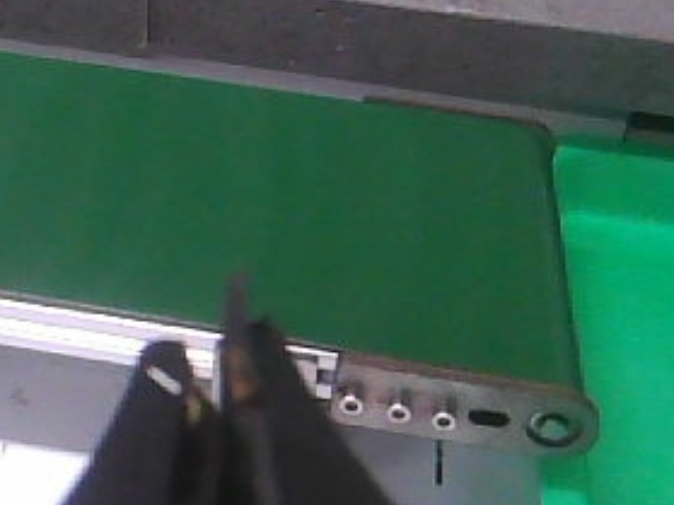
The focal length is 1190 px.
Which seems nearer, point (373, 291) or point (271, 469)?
point (271, 469)

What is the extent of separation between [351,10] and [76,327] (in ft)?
0.69

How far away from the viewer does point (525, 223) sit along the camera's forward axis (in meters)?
0.45

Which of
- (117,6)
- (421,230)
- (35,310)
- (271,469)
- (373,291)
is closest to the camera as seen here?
(271,469)

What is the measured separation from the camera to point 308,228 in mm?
435

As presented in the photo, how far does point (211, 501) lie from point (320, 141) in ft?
1.27

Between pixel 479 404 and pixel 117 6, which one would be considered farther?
pixel 117 6

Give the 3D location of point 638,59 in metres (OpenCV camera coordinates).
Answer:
(0.130, -0.085, 0.531)

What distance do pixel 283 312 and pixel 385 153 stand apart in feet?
0.34

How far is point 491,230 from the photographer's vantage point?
44.6 cm

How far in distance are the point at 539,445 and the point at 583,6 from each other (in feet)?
0.75

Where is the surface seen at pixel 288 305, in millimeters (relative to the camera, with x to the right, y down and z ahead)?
(-16, 18, 403)

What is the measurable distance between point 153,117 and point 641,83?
21.7 centimetres

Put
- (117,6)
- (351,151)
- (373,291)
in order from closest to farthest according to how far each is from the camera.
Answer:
1. (373,291)
2. (351,151)
3. (117,6)

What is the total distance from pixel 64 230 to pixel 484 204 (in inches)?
6.20

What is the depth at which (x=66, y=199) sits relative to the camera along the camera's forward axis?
1.410ft

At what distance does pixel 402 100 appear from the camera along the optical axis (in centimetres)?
50.4

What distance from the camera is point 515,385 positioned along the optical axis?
38.8cm

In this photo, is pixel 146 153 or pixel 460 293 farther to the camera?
pixel 146 153

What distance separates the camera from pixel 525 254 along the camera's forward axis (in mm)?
439

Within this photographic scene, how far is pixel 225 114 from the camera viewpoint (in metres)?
0.48

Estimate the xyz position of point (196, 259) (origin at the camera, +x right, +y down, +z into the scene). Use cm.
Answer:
(-4.8, 0.3, 41.4)

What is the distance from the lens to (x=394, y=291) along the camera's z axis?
415 mm
